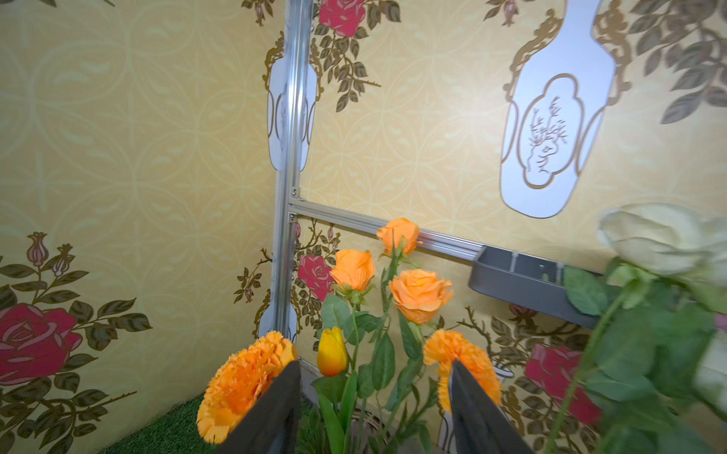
- distance camera the spot at pixel (x=418, y=81)
Report lengths in cm.
- 49.1 centimeters.
- distance camera the spot at pixel (x=547, y=407)
Report lengths in cm.
- 42.7 centimeters.
- distance camera the spot at pixel (x=574, y=430)
Report lengths in cm.
- 40.9 centimeters.
- distance camera the spot at pixel (x=263, y=97)
Report lengths in cm.
- 57.7 centimeters.
- distance camera the spot at pixel (x=537, y=405)
Report lengths in cm.
- 43.3 centimeters.
- distance camera the spot at pixel (x=157, y=401)
Report lengths in cm.
- 51.3 centimeters.
